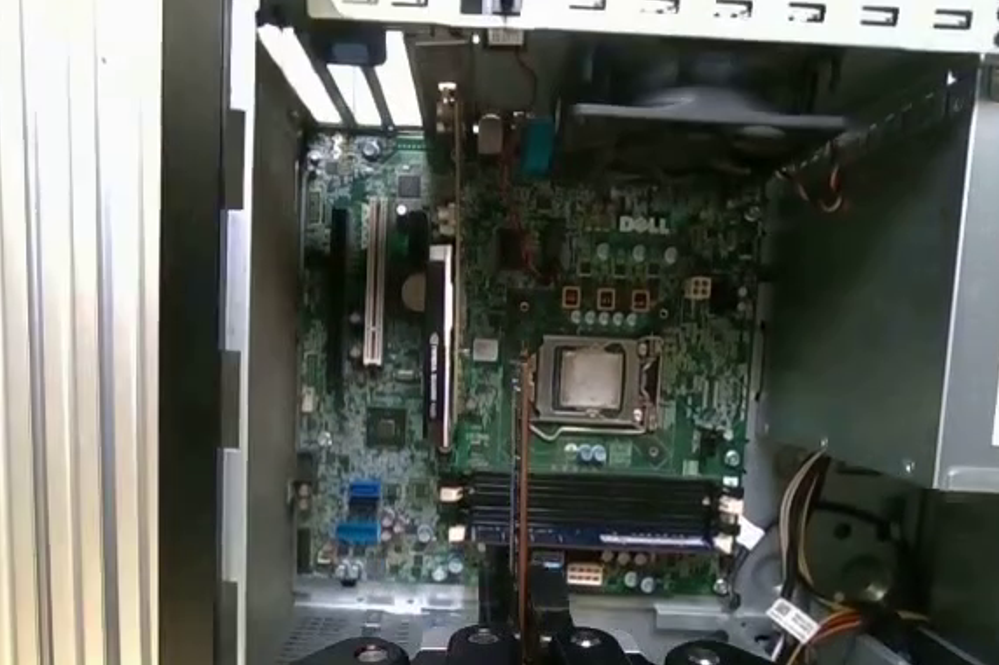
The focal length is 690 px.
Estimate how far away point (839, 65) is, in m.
0.225
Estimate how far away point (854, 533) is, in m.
0.393
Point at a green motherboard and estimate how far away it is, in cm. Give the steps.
Position in the image: (613, 287)
Endpoints: (301, 354), (750, 374)
Size in the image = √((750 − 301)² + (374 − 354)²) = 449 px
Real size ≈ 24.4 cm
Depth = focal length × real size ÷ size in the image = 690 × 24.4 ÷ 449 = 37.5 cm
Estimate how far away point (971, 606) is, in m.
0.342
